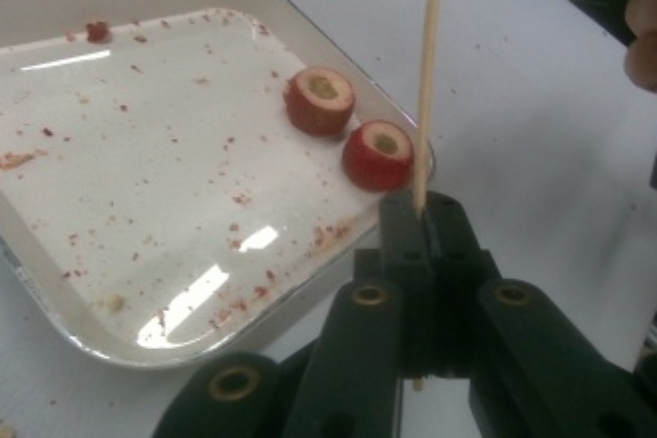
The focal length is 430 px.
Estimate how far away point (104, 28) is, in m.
0.176
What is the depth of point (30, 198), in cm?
13.3
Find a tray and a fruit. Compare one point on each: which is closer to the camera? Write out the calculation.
Tray: pixel (168, 210), depth ≈ 14.8 cm
Fruit: pixel (379, 144), depth ≈ 18.4 cm
Depths: 14.8 < 18.4
Closer to the camera: tray
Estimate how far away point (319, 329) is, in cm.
14.8
